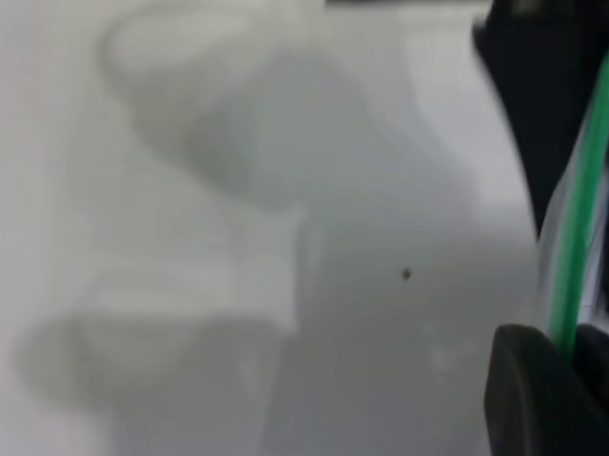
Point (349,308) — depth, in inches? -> about 9.7 inches
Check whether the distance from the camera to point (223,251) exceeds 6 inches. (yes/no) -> yes
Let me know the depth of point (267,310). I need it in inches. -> about 9.4 inches
